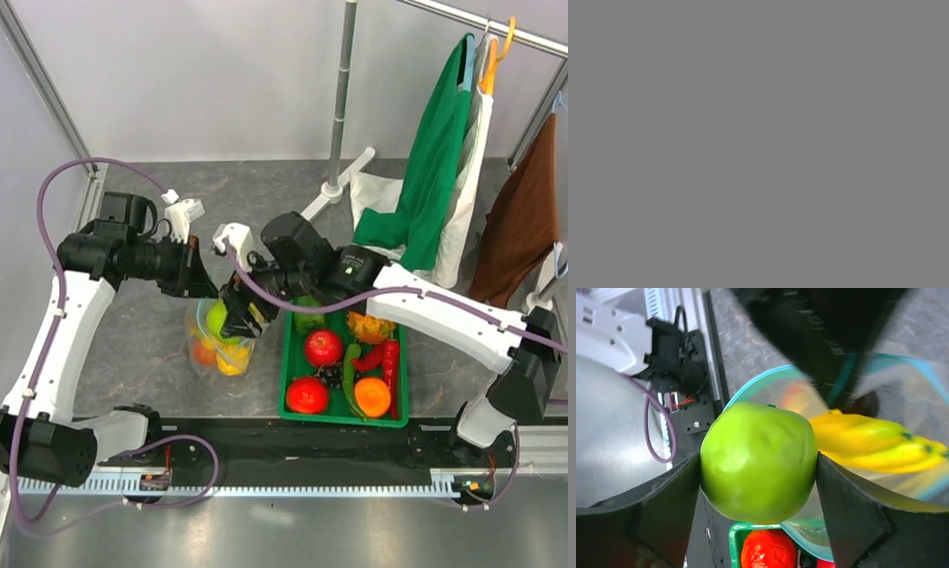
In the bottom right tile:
How big is the gap between the gripper tips and the green apple at <757, 454>, in centimetres? Round it. Tell me briefly.
Answer: Something like 3 cm.
